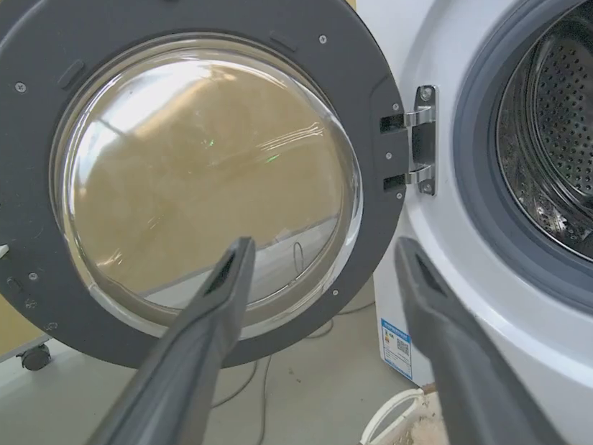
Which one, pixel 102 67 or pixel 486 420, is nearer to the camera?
pixel 486 420

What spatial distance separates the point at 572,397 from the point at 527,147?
0.501m

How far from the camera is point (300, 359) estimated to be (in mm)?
800

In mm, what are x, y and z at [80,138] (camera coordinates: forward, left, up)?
(323, 193, 75)

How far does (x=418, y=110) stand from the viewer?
1.408 feet

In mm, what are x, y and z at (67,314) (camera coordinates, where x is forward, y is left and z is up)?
(375, 240, -97)

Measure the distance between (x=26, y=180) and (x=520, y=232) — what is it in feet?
1.761

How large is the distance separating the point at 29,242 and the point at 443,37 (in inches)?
18.88

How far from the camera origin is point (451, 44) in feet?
1.261

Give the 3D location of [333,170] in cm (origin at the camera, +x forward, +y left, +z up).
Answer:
(37.0, -3.9, 5.4)

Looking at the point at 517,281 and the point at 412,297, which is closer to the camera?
the point at 412,297

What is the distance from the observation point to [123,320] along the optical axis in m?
0.356

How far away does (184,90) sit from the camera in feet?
1.066

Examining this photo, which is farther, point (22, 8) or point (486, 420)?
point (22, 8)

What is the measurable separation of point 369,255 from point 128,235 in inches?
11.19

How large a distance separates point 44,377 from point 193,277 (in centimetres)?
79.0

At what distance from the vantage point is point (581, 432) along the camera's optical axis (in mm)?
383

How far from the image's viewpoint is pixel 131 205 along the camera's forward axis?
341 mm

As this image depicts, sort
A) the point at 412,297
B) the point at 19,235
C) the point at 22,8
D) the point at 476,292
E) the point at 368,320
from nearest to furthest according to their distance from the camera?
the point at 412,297 < the point at 22,8 < the point at 19,235 < the point at 476,292 < the point at 368,320

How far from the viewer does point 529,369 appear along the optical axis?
1.366 feet

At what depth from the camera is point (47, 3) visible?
286mm

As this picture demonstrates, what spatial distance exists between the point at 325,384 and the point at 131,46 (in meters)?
0.672

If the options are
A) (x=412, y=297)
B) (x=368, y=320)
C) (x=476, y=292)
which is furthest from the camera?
(x=368, y=320)
